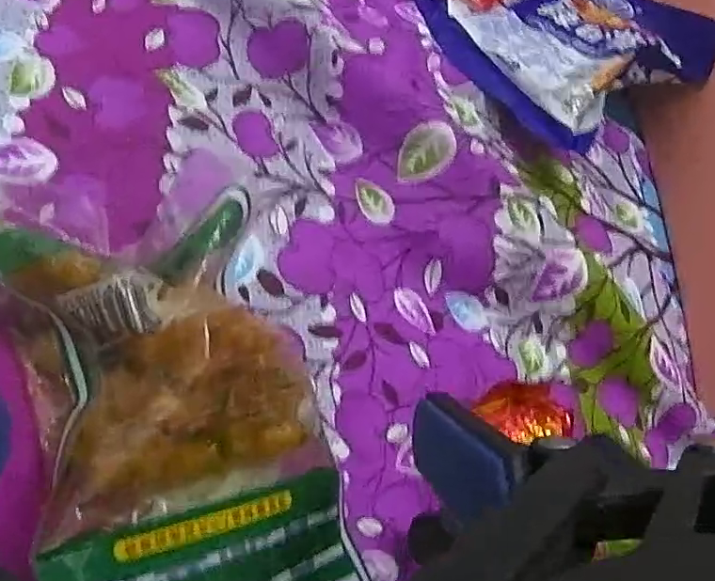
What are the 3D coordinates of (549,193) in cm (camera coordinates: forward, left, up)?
(30.4, -8.7, 4.1)

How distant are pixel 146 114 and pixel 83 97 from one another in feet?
0.07

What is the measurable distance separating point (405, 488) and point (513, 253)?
95mm

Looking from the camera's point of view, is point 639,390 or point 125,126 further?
point 639,390

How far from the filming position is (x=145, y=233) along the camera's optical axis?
0.19 meters

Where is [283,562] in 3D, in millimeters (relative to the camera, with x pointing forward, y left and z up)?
(160, 16, -66)

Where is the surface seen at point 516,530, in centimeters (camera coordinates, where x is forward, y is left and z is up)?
(8.1, -2.0, -2.9)

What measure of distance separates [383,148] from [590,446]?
0.547 ft

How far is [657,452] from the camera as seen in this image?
27.3 centimetres

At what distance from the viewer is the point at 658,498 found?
91 mm

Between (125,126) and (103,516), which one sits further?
(125,126)

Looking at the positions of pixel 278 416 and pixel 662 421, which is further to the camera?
pixel 662 421

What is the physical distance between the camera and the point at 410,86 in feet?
0.81

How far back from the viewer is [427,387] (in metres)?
0.23

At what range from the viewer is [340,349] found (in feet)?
0.73

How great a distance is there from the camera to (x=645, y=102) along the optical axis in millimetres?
380

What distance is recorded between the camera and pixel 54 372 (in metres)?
0.16

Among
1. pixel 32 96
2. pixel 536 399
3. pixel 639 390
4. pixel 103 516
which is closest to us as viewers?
pixel 103 516

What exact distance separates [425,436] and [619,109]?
30.2cm

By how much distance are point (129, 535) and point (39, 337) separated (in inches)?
2.16

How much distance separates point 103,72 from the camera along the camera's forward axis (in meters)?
0.21

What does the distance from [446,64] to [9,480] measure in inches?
9.75

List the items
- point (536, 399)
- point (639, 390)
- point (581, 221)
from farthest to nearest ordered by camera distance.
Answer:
point (581, 221) > point (639, 390) > point (536, 399)
